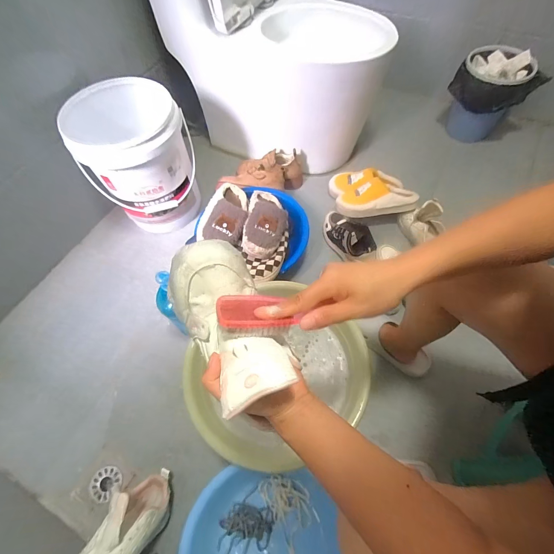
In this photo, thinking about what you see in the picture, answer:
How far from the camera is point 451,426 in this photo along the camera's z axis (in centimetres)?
67.6

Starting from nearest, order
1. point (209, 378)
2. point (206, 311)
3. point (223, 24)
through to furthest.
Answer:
point (209, 378) < point (206, 311) < point (223, 24)

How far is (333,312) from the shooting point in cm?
28.9

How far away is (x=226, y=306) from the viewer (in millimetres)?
290

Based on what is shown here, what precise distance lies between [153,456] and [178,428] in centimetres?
7.8

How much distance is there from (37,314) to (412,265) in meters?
1.02

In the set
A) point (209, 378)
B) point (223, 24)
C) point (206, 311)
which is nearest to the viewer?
point (209, 378)

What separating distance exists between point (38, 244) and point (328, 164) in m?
0.95

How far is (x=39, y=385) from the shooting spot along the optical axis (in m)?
0.78

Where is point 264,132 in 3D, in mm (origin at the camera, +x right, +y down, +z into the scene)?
(-41, -514, 1083)

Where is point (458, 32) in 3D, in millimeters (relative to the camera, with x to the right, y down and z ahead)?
(701, -937, 1168)

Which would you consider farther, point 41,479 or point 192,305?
point 41,479

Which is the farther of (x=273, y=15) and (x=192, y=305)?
(x=273, y=15)

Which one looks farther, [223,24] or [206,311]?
[223,24]

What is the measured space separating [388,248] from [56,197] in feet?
3.19

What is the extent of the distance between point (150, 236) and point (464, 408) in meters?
1.03

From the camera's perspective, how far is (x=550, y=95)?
3.434ft

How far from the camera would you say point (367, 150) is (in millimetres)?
1137

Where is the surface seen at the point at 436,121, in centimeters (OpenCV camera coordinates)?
(64.7, -62.2, 120.4)

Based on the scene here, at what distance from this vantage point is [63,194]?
87.3 cm

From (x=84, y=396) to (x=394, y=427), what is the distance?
2.628 ft

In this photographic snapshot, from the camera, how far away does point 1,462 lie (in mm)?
700

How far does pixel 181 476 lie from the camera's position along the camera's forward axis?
677mm
